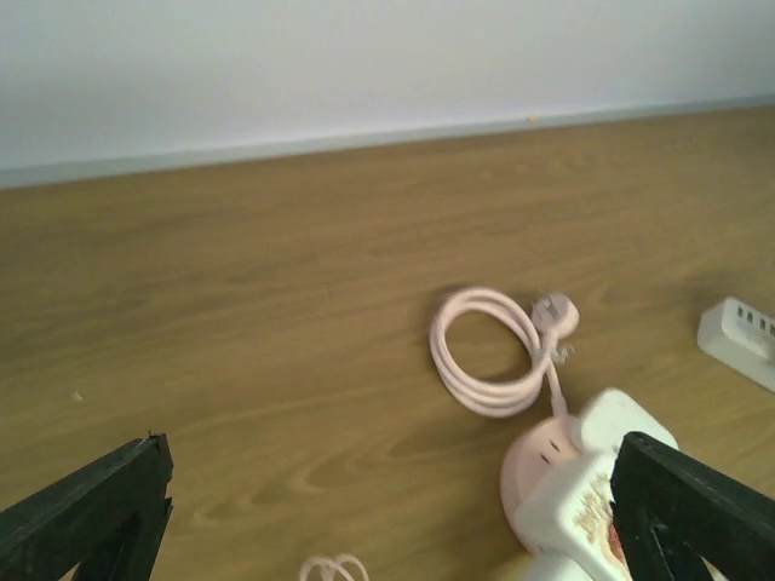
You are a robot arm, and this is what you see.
Before grasping the white power strip at column 735, row 333, should you move the gripper right?
A: No B: Yes
Answer:
B: Yes
Would moving the gripper 4.7 inches in its pointing direction leave it still before the white power strip at column 735, row 333?
A: No B: Yes
Answer:
B: Yes
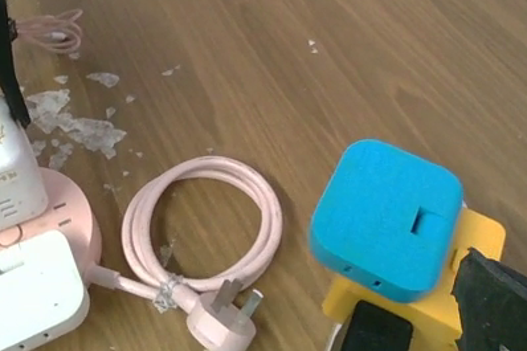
Before grasping the black plug, should you move the gripper right?
A: No B: Yes
Answer:
B: Yes
Would moving the gripper 2 inches in its pointing direction leave it still before the black plug?
A: No B: Yes
Answer:
B: Yes
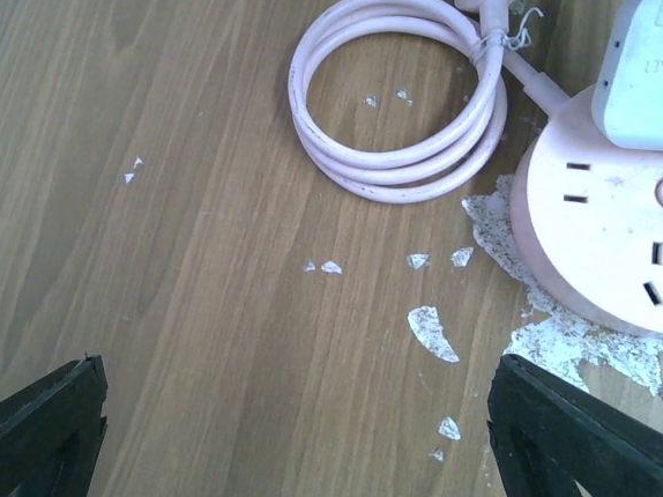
Before grasping the white plug at column 628, row 93, should you move the gripper right?
A: No B: Yes
Answer:
B: Yes
Would moving the gripper 1.8 inches in its pointing direction leave it still before the socket?
A: Yes B: No
Answer:
A: Yes
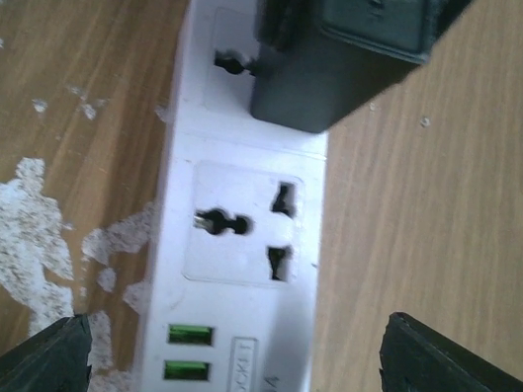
Would moving the gripper 1 inch in its pointing direction leave it still before the white adapter?
A: Yes B: No
Answer:
B: No
